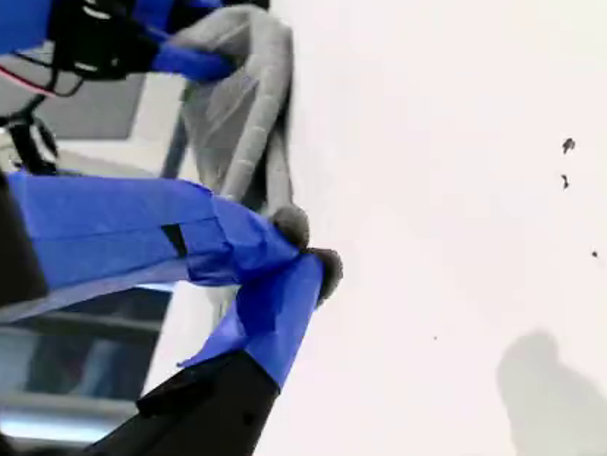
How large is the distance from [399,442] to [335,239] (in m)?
0.101

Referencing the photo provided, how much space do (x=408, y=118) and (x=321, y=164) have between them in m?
0.089

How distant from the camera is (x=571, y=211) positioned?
13.6 centimetres

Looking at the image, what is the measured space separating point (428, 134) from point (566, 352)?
9.5 cm

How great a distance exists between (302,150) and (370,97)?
0.291ft

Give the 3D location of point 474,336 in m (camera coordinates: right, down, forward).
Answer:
(0.042, 0.026, 0.160)

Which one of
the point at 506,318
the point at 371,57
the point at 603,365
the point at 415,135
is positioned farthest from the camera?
the point at 371,57

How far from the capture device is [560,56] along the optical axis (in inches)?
5.85

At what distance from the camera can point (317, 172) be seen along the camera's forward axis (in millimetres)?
313

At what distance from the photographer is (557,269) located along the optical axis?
0.136m

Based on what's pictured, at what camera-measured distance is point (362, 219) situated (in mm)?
243

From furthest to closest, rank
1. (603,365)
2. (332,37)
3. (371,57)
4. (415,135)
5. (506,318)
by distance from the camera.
1. (332,37)
2. (371,57)
3. (415,135)
4. (506,318)
5. (603,365)

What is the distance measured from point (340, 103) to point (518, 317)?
0.580 ft

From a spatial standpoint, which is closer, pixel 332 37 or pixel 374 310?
pixel 374 310

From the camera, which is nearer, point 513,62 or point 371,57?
point 513,62

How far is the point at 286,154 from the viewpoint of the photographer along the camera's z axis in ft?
1.225

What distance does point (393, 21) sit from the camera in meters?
0.258

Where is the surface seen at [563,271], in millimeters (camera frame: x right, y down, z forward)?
(54, 9, 134)

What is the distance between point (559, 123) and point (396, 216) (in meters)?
0.078

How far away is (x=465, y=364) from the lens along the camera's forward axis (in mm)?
161

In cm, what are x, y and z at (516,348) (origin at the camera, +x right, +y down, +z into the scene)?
(4.7, 2.6, 14.4)

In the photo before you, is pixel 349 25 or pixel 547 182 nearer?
pixel 547 182

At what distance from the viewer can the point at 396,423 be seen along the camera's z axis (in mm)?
187
